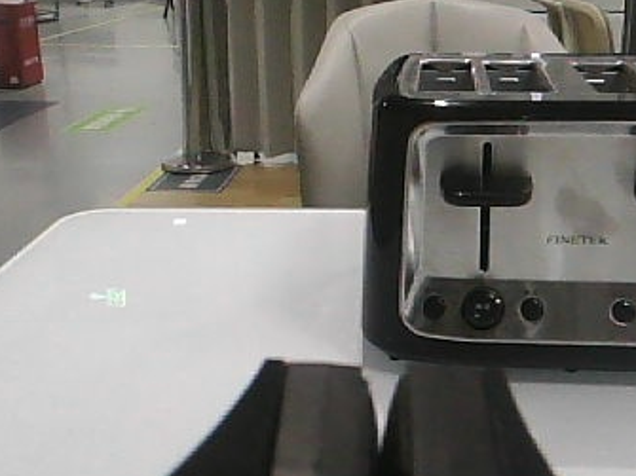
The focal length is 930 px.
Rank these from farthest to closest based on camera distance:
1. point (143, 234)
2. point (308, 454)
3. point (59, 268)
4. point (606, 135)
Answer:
point (143, 234) → point (59, 268) → point (606, 135) → point (308, 454)

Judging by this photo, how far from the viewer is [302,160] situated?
1456mm

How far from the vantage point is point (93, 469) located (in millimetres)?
498

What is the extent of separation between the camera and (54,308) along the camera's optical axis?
2.321ft

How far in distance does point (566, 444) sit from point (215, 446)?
0.443m

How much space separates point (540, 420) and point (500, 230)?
0.371 ft

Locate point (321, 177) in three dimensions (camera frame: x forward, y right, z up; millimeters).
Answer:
(1449, 6, 95)

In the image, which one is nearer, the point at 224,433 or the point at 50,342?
the point at 224,433

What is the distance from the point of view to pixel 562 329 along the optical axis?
1.827 ft

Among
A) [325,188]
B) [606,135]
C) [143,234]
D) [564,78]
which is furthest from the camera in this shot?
[325,188]

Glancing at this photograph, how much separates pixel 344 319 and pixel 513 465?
585mm

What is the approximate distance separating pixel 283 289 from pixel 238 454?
0.640m

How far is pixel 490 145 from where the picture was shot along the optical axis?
1.770ft

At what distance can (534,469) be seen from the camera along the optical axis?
90 millimetres

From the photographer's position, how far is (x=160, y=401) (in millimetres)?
565

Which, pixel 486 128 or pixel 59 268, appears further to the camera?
pixel 59 268

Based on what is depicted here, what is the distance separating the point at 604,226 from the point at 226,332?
0.887 feet

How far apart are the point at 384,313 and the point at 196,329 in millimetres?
157

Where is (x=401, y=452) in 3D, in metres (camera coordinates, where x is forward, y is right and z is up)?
(0.093, 0.008, -0.021)

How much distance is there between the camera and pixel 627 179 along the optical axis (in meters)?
0.534

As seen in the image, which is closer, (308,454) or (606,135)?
(308,454)

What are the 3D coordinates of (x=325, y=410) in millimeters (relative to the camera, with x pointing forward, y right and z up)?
(103, 1, -19)

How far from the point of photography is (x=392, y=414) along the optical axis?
0.104 metres
